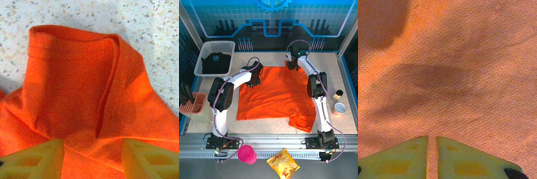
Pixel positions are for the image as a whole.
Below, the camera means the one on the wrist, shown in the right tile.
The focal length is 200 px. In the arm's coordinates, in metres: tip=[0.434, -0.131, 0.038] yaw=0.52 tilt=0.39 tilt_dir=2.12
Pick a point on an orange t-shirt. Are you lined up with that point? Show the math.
Orange t-shirt: pixel (470, 54)
Going straight down, the gripper lands at: (432, 128)
Offset right in the picture ≈ 0.020 m
Offset up in the picture ≈ 0.044 m
Picture right, in the arm's axes = (cos(yaw), sin(yaw)) = (cos(0.52), sin(0.52)) = (0.868, 0.497)
Picture up, in the arm's axes = (-sin(yaw), cos(yaw)) = (-0.497, 0.868)
Move = offset right * picture right + offset up * picture up = 0.020 * (0.868, 0.497) + 0.044 * (-0.497, 0.868) = (-0.005, 0.048) m
Target = tip + move = (0.434, -0.131) + (-0.005, 0.048) = (0.429, -0.083) m
Distance to move = sqrt((-0.005)^2 + 0.048^2) = 0.048 m
Lined up (within 0.02 m)? 0.048 >= 0.02, so no
